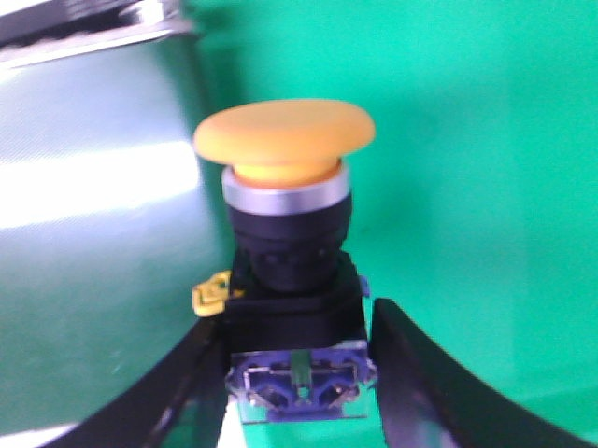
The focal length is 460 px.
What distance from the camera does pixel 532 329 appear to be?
27.2cm

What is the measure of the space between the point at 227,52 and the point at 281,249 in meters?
0.17

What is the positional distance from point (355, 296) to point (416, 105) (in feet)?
0.57

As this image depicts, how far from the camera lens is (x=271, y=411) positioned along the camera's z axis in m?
0.11

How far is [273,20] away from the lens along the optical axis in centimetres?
23.8

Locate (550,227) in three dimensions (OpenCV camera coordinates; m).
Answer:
(0.145, 0.008, 0.264)

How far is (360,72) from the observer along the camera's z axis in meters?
0.24

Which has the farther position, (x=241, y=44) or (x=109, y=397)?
(x=241, y=44)

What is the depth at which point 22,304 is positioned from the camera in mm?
186

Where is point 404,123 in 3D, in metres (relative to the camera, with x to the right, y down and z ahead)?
(0.059, -0.049, 0.250)

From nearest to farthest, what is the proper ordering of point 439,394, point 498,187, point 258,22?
point 439,394 → point 258,22 → point 498,187

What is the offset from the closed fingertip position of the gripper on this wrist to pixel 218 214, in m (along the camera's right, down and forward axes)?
(-0.034, -0.031, 0.069)

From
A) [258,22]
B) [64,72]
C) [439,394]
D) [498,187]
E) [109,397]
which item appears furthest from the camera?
[498,187]

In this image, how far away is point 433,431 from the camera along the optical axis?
6.3 centimetres

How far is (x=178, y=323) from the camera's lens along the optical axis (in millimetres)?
191

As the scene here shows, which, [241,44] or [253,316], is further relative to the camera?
[241,44]

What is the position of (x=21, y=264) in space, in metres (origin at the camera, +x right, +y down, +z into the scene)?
(-0.108, 0.020, 0.184)

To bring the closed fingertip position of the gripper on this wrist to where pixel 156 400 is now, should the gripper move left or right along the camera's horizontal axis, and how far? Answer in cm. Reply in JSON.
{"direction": "left", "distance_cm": 2.5}

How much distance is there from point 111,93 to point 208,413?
0.14 metres

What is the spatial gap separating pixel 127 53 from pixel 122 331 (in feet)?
0.36

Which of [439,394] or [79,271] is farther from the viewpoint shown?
[79,271]

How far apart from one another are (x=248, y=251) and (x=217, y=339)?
20 millimetres

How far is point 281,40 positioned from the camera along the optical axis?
240 millimetres

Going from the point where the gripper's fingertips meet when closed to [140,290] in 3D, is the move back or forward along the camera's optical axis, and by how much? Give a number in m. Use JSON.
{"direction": "forward", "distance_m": 0.072}

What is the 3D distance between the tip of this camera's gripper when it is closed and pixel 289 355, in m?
0.01

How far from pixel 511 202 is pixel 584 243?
51 mm

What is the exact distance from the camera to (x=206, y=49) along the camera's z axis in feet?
0.78
